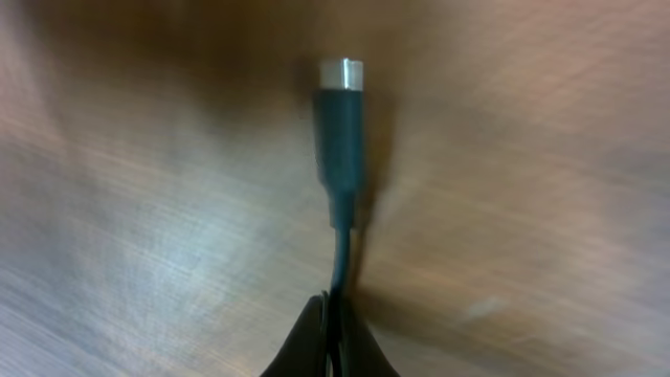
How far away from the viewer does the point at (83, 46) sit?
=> 4.4 inches.
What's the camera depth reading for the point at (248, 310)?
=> 4.4 inches.
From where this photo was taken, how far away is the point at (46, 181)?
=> 5.2 inches.
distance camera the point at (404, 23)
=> 3.1 inches.
